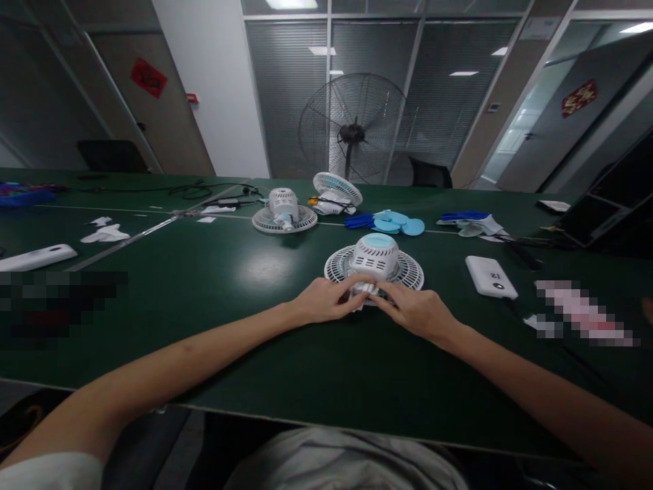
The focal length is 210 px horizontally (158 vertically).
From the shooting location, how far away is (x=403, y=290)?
0.342 meters

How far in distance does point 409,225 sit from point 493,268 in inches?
11.18

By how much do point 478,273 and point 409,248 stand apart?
18.7 centimetres

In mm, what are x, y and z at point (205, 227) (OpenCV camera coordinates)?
(-422, -83, 741)

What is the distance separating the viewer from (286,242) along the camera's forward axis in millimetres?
648

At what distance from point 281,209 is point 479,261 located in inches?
22.19

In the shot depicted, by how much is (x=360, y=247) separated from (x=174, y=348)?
13.12 inches

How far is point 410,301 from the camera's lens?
0.331 meters

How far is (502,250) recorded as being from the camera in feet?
2.055

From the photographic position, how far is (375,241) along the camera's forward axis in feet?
1.289

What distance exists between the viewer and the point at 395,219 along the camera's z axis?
72.9 centimetres

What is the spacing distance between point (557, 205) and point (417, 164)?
91.2cm

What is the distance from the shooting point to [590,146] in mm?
2638

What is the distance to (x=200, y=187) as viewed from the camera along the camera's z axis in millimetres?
1092

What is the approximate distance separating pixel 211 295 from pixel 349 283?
630 millimetres

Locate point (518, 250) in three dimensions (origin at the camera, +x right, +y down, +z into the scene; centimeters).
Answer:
(58.2, 2.2, 62.6)

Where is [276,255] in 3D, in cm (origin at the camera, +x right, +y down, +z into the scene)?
(-16.6, 4.3, 70.6)

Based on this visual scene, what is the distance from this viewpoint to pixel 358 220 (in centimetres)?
73.1
